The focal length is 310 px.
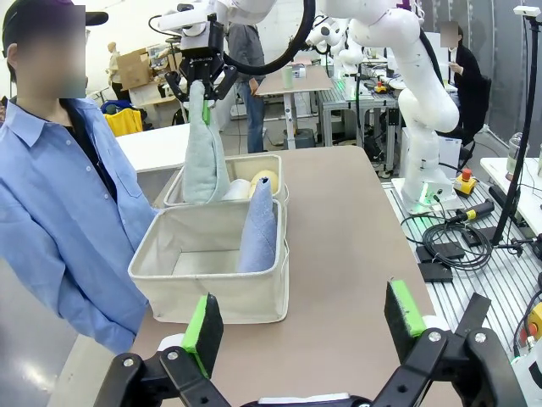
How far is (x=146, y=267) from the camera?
58.4cm

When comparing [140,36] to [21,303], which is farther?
[140,36]

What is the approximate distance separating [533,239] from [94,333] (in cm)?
129.8

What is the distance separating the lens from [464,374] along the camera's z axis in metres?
0.076

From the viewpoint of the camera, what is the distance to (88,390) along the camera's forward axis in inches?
48.38

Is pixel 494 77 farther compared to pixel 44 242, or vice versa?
pixel 494 77

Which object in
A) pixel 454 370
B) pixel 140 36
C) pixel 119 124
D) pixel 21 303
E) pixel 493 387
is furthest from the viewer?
pixel 140 36

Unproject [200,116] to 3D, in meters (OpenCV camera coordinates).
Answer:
(-0.118, -0.153, 0.493)

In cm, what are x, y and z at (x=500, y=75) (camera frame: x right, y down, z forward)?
(290.7, -165.7, 282.7)

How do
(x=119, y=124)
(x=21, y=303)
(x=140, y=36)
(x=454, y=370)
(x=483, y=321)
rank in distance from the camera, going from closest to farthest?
1. (x=454, y=370)
2. (x=483, y=321)
3. (x=21, y=303)
4. (x=119, y=124)
5. (x=140, y=36)

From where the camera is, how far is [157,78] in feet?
12.279

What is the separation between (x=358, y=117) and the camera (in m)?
2.448

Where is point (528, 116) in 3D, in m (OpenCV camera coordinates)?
(0.600, -0.211, 0.506)

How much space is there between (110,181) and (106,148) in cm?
8.3

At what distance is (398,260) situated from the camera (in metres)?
0.643

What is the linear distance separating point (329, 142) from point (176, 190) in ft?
6.737

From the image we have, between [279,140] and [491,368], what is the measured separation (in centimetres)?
357.7

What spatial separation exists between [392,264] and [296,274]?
0.215 meters

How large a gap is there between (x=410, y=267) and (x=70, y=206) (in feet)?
2.481

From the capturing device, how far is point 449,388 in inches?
15.05

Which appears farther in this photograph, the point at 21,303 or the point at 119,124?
the point at 119,124

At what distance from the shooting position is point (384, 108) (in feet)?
8.675

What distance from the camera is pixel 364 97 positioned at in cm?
247.0
